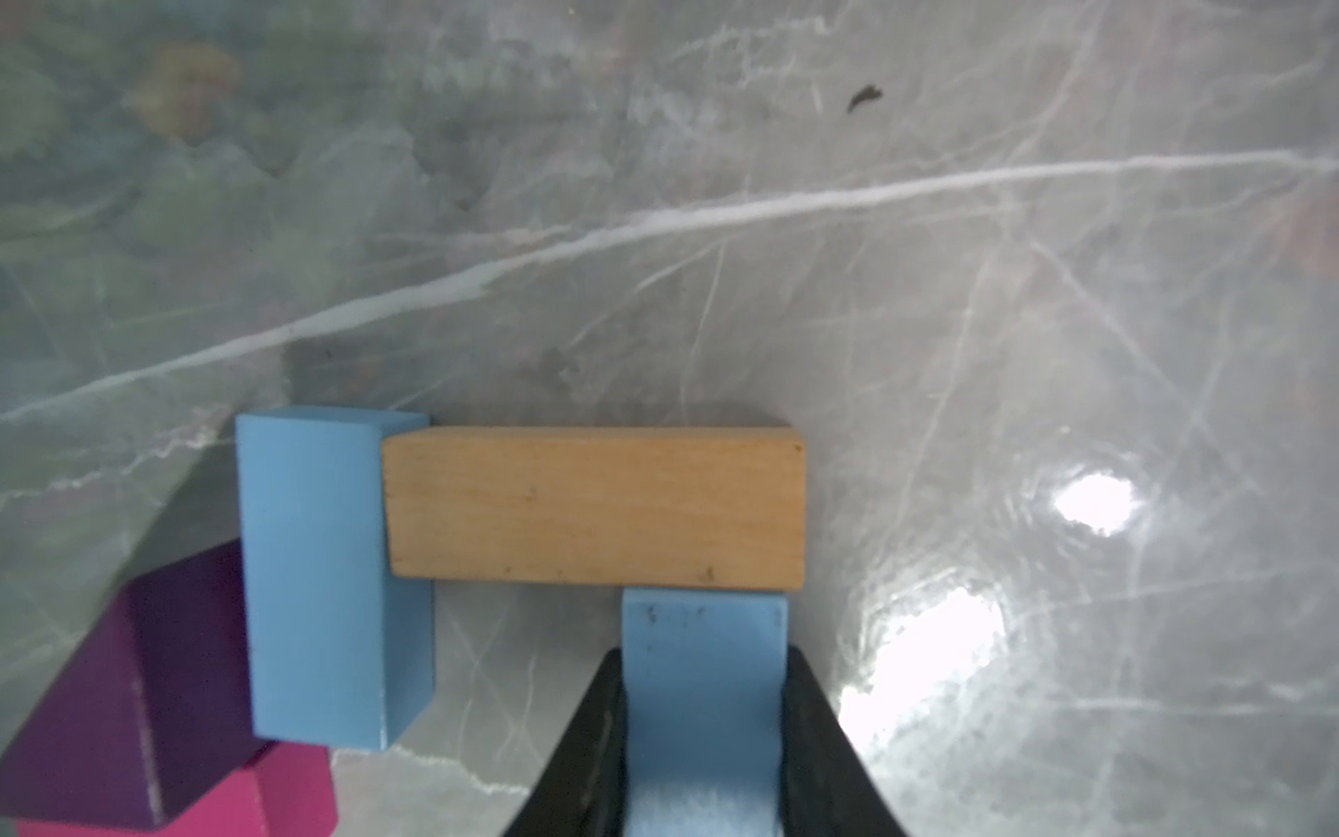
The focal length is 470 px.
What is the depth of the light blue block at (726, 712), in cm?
7.6
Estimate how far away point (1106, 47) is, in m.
0.074
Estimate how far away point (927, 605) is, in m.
0.086
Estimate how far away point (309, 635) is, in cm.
8.2
